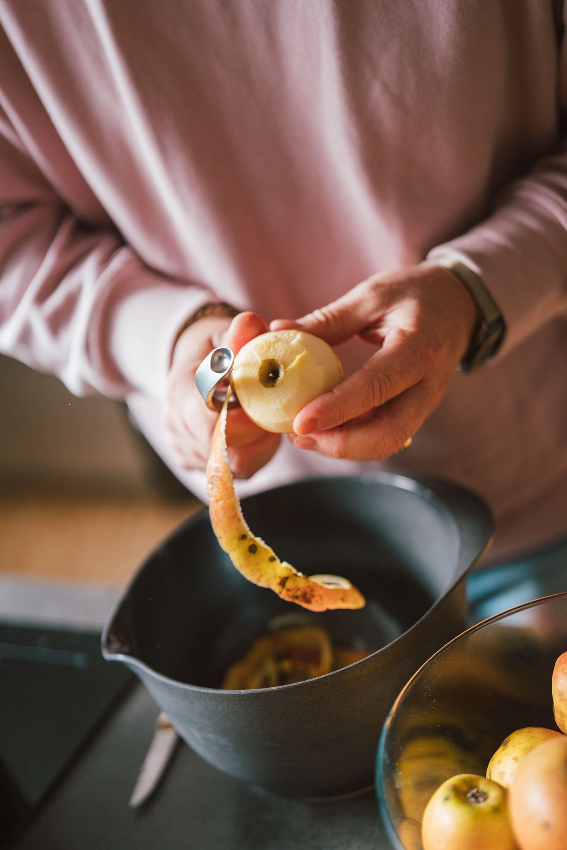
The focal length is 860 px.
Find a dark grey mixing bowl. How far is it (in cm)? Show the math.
Location: (232, 613)
Edges: (168, 711), (484, 507)
Size in the image = √((484 − 168)² + (711 − 507)²) = 376 px
Real size ≈ 25.6 cm
Depth = focal length × real size ÷ size in the image = 860 × 25.6 ÷ 376 = 58.6 cm
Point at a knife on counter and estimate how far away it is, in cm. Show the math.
Location: (155, 760)
Edges: (137, 807), (170, 720)
Size in the image = √((170 − 137)² + (807 − 720)²) = 93 px
Real size ≈ 6.5 cm
Depth = focal length × real size ÷ size in the image = 860 × 6.5 ÷ 93 = 60.1 cm
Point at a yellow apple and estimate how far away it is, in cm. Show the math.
Location: (282, 377)
Edges: (240, 404), (330, 346)
Size in the image = √((330 − 240)² + (404 − 346)²) = 107 px
Real size ≈ 6.1 cm
Depth = focal length × real size ÷ size in the image = 860 × 6.1 ÷ 107 = 49.0 cm
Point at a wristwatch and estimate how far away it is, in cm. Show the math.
Location: (486, 312)
Edges: (454, 257), (489, 358)
Size in the image = √((489 − 454)² + (358 − 257)²) = 107 px
Real size ≈ 7.1 cm
Depth = focal length × real size ÷ size in the image = 860 × 7.1 ÷ 107 = 57.1 cm
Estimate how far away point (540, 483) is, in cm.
69.3
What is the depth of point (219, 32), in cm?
54.5
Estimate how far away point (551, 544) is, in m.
0.703
